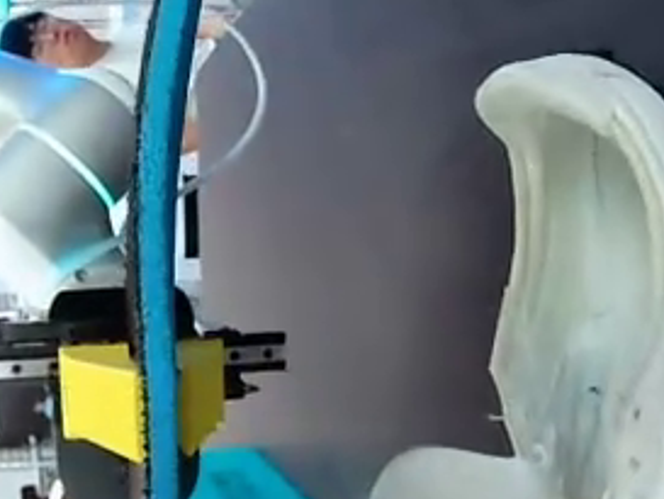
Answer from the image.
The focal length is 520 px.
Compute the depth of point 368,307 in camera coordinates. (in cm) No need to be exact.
46 centimeters

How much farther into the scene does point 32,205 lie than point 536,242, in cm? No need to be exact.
10 centimeters

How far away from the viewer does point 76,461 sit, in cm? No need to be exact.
19 centimeters

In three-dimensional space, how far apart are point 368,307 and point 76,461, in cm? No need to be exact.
31 centimeters

